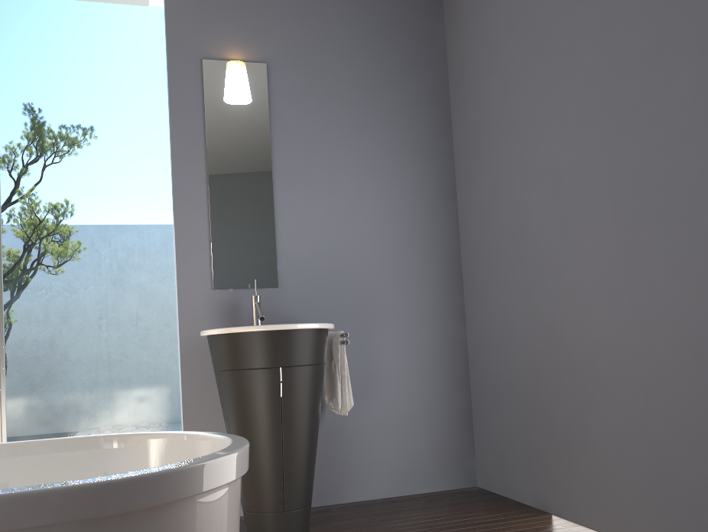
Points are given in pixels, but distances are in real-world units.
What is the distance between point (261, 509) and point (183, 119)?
2084 mm

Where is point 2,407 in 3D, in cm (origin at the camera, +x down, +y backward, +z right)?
(71, -333, -176)

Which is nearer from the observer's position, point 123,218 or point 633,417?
point 633,417

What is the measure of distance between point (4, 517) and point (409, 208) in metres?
3.18

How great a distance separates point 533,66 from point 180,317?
2.17 m

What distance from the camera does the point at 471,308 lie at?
398 centimetres

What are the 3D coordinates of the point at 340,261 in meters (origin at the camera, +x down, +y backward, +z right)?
(-0.02, -3.86, -0.08)

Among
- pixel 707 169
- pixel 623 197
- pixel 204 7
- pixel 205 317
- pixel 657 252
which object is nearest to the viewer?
pixel 707 169

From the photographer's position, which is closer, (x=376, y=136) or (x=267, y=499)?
(x=267, y=499)

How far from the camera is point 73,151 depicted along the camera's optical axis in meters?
3.62

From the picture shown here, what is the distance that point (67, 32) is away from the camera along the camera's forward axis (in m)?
3.70

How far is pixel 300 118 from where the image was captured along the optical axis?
391 centimetres

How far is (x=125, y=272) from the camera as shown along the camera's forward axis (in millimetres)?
3614

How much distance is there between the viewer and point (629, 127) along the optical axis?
270 cm

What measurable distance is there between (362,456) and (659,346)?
180 centimetres

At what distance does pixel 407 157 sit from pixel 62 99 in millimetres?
1941

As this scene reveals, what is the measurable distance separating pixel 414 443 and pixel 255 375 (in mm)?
1280

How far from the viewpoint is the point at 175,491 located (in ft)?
4.09

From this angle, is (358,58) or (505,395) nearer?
(505,395)

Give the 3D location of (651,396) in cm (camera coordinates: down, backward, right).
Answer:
(50, -258, 114)

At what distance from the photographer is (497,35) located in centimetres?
367

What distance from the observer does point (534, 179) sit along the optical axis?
3.34 metres

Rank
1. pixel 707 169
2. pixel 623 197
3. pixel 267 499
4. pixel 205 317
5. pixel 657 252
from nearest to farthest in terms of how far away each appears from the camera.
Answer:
pixel 707 169 < pixel 657 252 < pixel 623 197 < pixel 267 499 < pixel 205 317
